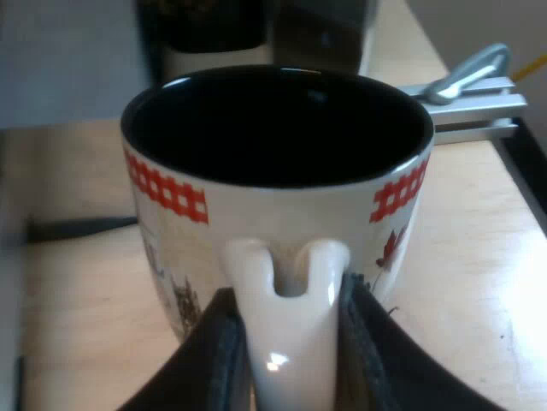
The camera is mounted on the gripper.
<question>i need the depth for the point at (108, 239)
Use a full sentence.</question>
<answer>From where the picture was taken, the point at (108, 239) is about 30.8 cm away.</answer>
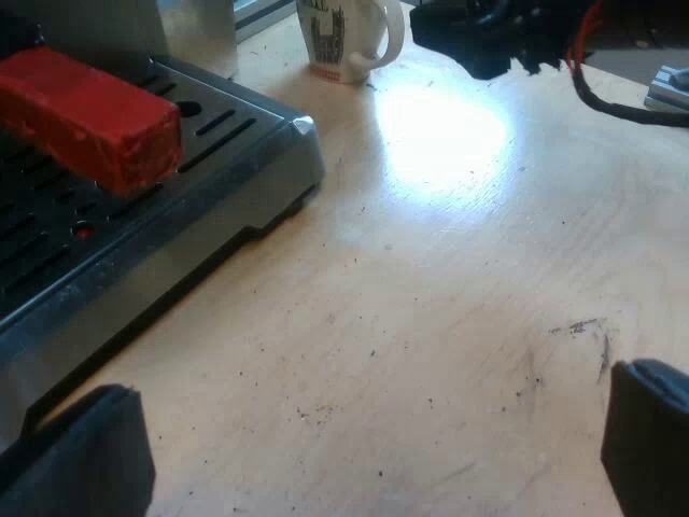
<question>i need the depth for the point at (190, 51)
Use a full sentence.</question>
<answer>From where the picture was taken, the point at (190, 51) is about 47.0 cm away.</answer>
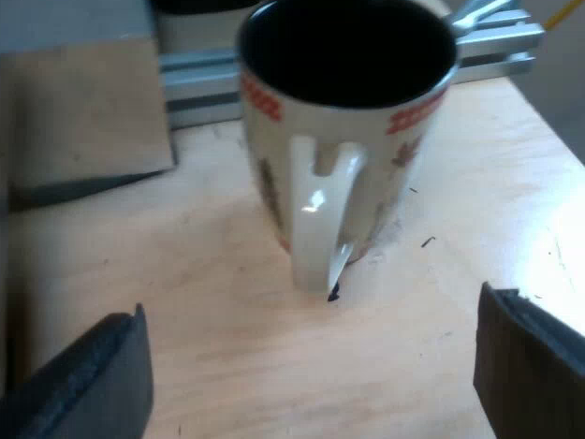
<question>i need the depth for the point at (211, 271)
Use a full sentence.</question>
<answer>From where the picture was taken, the point at (211, 271) is about 27.2 cm away.</answer>
